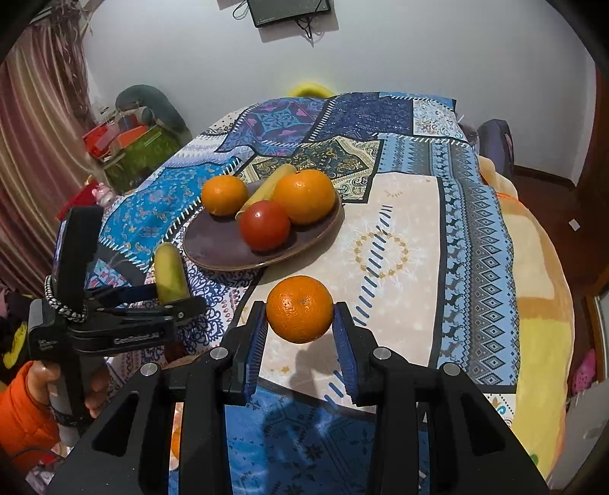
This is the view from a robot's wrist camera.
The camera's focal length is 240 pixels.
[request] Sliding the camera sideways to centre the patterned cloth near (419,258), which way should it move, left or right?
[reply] right
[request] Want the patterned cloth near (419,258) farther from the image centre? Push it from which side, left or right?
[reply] left
